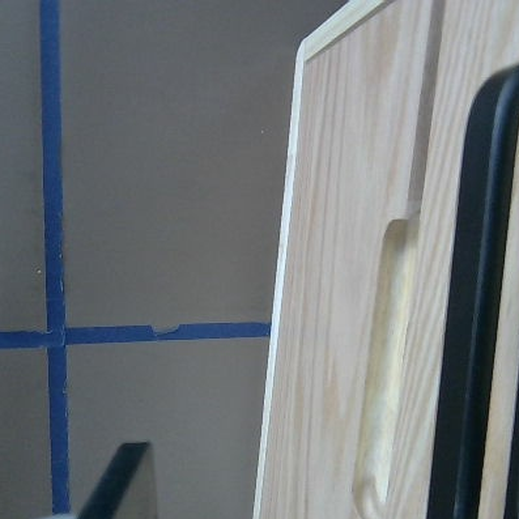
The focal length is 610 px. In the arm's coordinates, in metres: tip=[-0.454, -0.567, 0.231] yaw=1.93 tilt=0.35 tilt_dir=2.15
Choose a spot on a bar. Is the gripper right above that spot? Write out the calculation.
Bar: pixel (480, 327)
Spot straight below the gripper: (193, 330)
Error right in the picture ≈ 0.027 m
Error up in the picture ≈ 0.036 m
Picture right, in the arm's axes = (cos(yaw), sin(yaw)) = (cos(1.93), sin(1.93)) = (-0.352, 0.936)
Picture up, in the arm's axes = (-sin(yaw), cos(yaw)) = (-0.936, -0.352)
Move = error right * picture right + error up * picture up = 0.027 * (-0.352, 0.936) + 0.036 * (-0.936, -0.352) = (-0.043, 0.013) m
Goal = tip + move = (-0.454, -0.567) + (-0.043, 0.013) = (-0.497, -0.554) m
Distance to move = sqrt((-0.043)^2 + 0.013^2) = 0.045 m
Lined up (within 0.02 m)? 0.045 >= 0.02, so no
